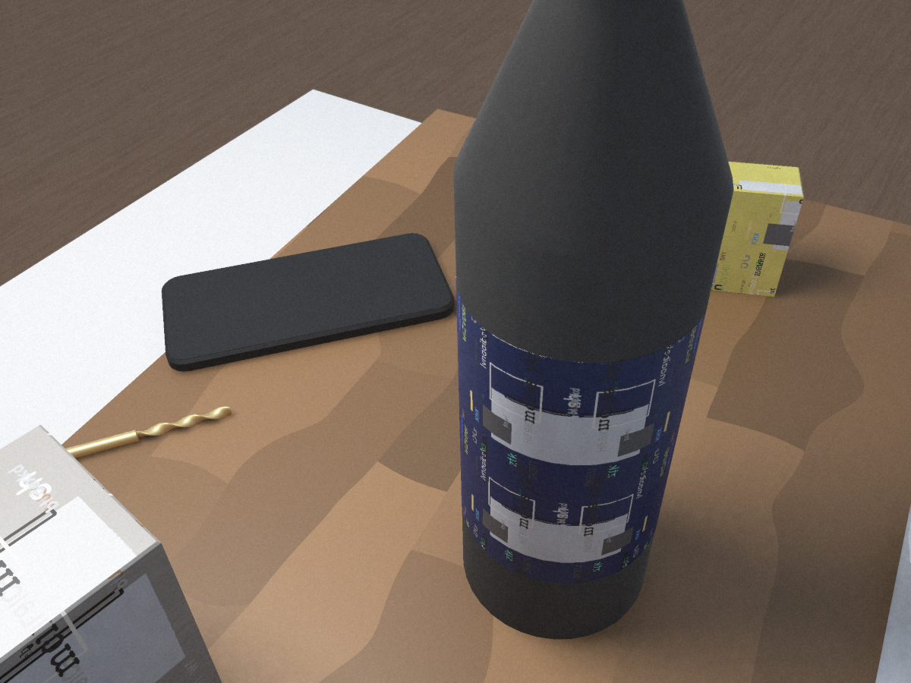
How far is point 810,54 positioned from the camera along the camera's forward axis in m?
2.376

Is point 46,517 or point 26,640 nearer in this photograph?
point 26,640

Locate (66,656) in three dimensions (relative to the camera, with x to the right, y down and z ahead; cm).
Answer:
(-10.2, 8.3, 22.9)

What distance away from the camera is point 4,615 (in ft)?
0.726

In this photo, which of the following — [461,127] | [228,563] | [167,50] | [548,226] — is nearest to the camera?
[548,226]

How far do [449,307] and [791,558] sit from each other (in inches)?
8.31

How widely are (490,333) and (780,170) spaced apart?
27.9cm

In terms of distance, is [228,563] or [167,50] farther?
[167,50]

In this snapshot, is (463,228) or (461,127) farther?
(461,127)

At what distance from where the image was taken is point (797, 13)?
2.575 metres

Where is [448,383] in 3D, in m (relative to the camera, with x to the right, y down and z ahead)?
(-0.004, 0.021, 0.442)

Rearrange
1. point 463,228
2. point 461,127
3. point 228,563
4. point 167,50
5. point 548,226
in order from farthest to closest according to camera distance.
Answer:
1. point 167,50
2. point 461,127
3. point 228,563
4. point 463,228
5. point 548,226

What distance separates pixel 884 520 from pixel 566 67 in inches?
10.84

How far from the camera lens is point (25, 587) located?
0.745 feet

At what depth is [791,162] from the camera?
197.9 cm

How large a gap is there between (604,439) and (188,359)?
0.858 feet

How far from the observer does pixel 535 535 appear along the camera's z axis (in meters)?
0.296

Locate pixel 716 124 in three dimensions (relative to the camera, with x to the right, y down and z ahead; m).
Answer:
(0.066, -0.055, 0.222)

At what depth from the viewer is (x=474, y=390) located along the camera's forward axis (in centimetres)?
27.1

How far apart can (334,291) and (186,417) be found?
0.110 metres

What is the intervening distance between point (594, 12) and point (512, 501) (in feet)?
0.518

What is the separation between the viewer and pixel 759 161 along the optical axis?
1.984 meters

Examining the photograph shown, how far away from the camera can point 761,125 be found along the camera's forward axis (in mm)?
2101
